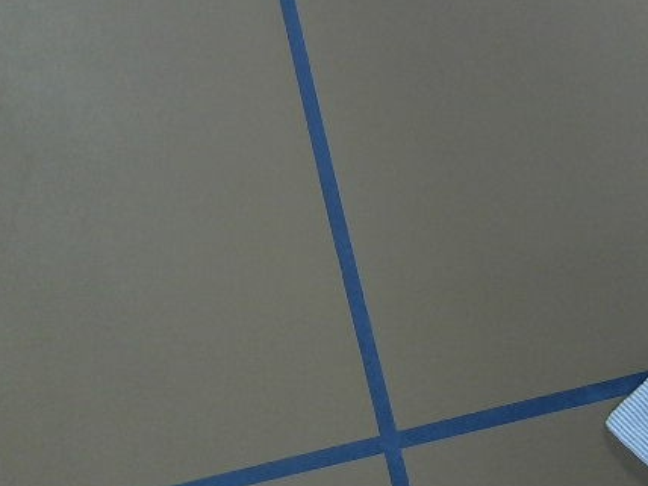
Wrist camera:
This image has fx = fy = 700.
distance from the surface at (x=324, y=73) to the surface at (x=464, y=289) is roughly 16.4 cm
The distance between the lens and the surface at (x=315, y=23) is 45.5 cm.
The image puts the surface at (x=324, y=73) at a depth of 44.9 cm.
